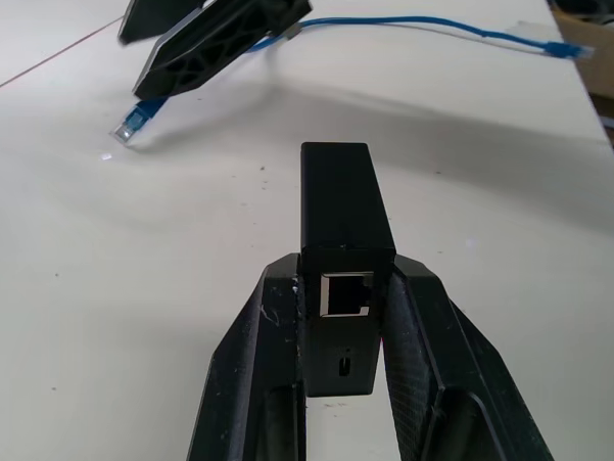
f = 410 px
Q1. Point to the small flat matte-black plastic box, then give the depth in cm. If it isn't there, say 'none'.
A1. (x=340, y=215), 9.0cm

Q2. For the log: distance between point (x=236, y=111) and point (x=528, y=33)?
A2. about 27.8cm

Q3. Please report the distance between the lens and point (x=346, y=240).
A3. about 8.3cm

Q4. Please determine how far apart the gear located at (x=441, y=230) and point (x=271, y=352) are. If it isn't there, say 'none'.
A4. none

